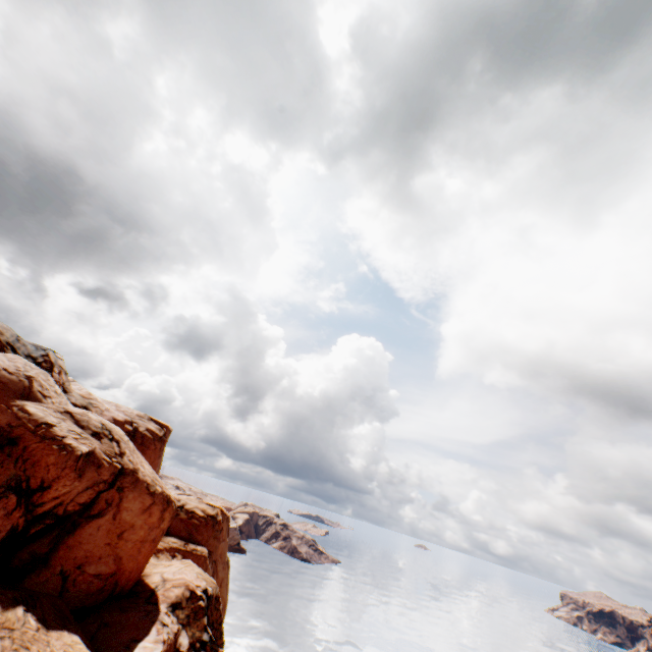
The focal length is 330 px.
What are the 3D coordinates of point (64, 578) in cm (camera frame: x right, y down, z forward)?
(-1887, 1821, 2355)

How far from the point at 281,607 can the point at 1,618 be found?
259 feet

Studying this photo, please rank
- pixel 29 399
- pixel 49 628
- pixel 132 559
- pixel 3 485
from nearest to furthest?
pixel 49 628 < pixel 3 485 < pixel 29 399 < pixel 132 559

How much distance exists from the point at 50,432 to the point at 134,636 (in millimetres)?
15395

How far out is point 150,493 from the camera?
29.5 metres

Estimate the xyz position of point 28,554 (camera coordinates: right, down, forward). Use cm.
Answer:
(-2038, 1564, 2230)

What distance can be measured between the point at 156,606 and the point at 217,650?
20.8 feet

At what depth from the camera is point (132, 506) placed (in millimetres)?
27844

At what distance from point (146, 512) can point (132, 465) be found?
438 cm

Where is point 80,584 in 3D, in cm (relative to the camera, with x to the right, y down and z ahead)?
(-1824, 1922, 2427)

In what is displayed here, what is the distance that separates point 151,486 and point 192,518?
20537 mm

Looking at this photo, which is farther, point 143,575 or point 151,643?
point 143,575

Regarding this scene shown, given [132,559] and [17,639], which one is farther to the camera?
[132,559]

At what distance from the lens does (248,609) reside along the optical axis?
2719 inches

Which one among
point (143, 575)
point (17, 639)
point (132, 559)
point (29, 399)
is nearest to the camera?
point (17, 639)

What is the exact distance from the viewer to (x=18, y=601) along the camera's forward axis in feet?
55.4

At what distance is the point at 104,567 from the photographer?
2558 centimetres

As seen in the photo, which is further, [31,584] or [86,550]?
[86,550]

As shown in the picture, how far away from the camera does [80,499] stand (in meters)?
24.0

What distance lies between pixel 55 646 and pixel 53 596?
441cm

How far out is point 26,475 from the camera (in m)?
21.4

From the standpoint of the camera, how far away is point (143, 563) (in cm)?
2866

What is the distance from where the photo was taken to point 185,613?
88.0 feet
